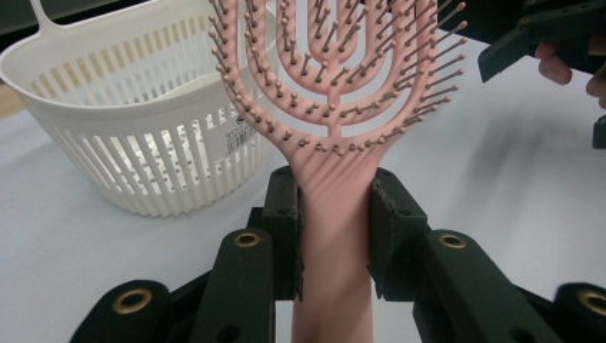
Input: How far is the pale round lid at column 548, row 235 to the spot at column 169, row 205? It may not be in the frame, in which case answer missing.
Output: missing
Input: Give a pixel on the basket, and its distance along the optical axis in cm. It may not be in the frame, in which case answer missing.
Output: column 143, row 143, 15.8 centimeters
